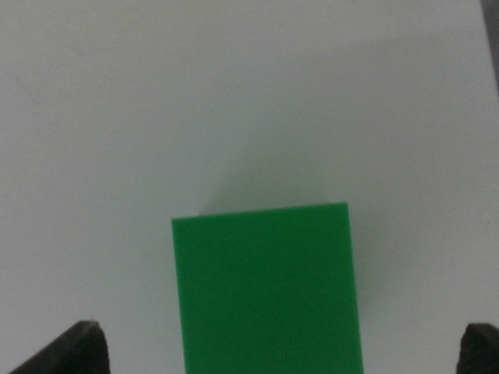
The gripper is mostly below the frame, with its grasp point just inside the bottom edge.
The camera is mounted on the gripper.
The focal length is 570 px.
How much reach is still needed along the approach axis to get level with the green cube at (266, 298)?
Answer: It's 1.5 in.
